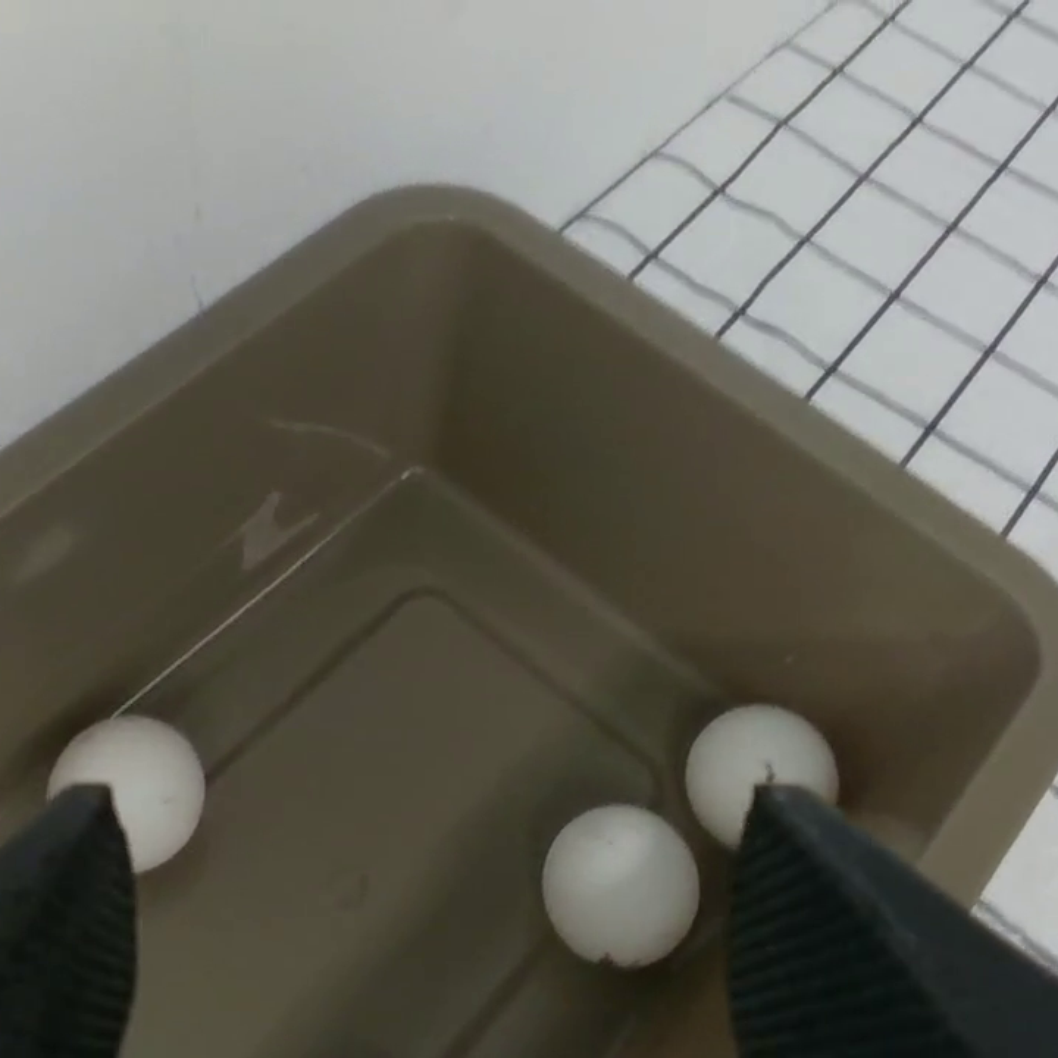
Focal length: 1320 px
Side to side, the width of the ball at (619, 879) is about four centimetres.
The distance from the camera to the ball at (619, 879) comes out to thirty-three centimetres.
